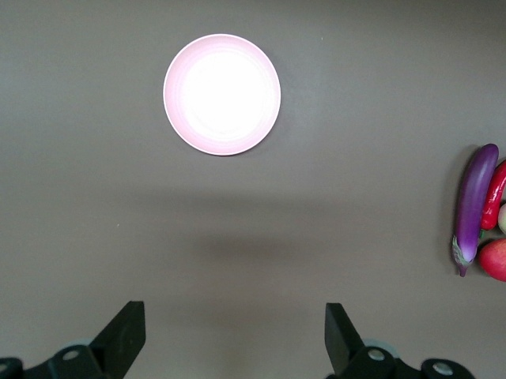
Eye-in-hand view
position of the long glossy purple eggplant wrt camera, x right, y down, z forward, units centimeters?

39.2, -3.3, 53.2

